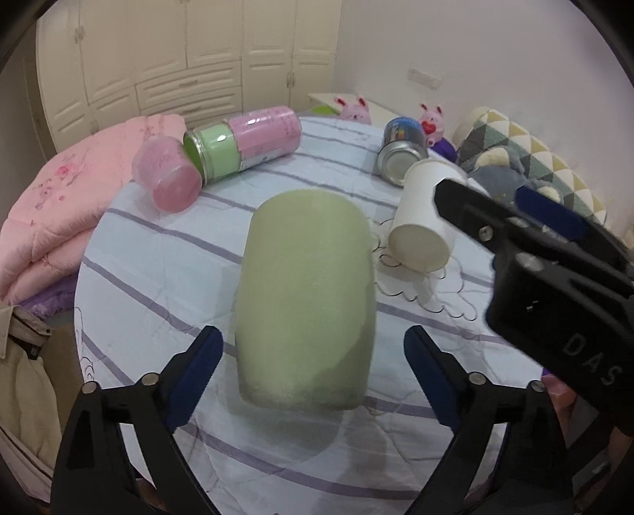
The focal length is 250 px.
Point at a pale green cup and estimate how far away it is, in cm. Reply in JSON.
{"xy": [305, 301], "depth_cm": 10.0}
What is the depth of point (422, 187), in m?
0.186
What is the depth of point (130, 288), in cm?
16.1
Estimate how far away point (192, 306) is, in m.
0.159
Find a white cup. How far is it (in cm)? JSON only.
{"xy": [424, 222], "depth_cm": 16.4}
